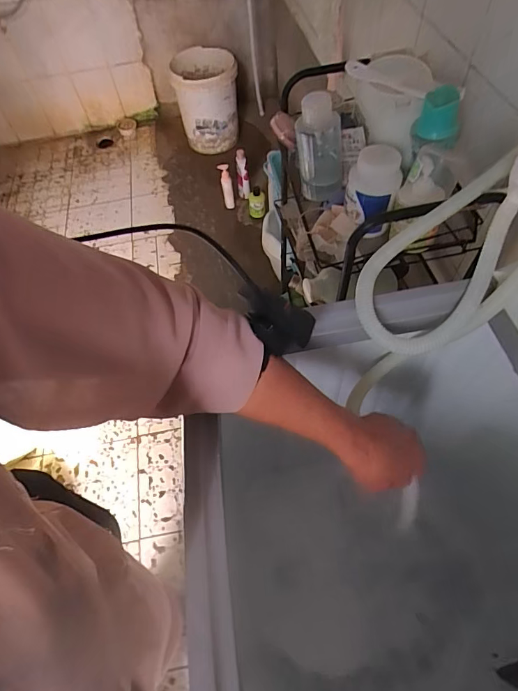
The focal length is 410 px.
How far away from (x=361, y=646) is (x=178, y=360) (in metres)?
0.678

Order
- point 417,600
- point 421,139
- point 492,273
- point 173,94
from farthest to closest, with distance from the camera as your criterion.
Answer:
point 173,94
point 417,600
point 421,139
point 492,273

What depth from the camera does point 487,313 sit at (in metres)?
0.414

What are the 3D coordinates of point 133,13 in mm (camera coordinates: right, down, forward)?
(-472, -1246, 1542)

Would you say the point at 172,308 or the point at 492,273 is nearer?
the point at 172,308

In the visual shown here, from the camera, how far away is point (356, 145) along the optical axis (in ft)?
2.268

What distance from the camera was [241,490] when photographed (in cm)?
83.5

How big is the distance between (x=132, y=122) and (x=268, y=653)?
204.9cm

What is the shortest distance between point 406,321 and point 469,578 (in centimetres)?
55.6

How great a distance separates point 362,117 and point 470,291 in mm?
415

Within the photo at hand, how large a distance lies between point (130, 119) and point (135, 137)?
0.248 ft

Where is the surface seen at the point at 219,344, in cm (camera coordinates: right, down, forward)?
(-2.9, -0.1, 30.3)

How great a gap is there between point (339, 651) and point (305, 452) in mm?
335

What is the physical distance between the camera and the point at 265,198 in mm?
1599

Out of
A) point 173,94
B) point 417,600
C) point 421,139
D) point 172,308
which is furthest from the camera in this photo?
point 173,94

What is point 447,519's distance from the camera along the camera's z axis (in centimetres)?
77.0

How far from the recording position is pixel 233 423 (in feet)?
2.840

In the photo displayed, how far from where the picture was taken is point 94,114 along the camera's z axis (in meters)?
1.843

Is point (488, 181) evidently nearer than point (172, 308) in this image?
No

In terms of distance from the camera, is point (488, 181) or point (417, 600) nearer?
point (488, 181)

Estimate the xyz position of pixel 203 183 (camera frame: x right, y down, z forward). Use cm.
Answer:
(-22.8, -67.0, 170.1)

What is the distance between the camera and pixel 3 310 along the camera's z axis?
6.47 inches

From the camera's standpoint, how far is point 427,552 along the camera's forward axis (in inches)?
29.87
